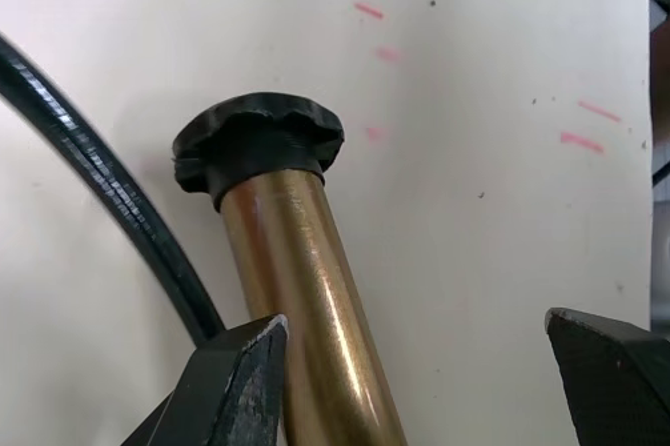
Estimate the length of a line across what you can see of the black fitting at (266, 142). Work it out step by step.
True size ≈ 4.4 cm
Opposite edges: (175, 168), (340, 122)
Size in pixels = √((340 - 175)² + (168 - 122)²) = 171 px
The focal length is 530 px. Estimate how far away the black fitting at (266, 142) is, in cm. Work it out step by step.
Distance from the camera = focal length × true size / size in pixels = 530 × 4.4 / 171 = 13.6 cm
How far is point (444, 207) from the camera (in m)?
0.167
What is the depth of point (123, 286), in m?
0.131
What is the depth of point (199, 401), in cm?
6.6
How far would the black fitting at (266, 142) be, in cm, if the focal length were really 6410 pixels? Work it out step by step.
Distance from the camera = focal length × true size / size in pixels = 6410 × 4.4 / 171 = 164.9 cm
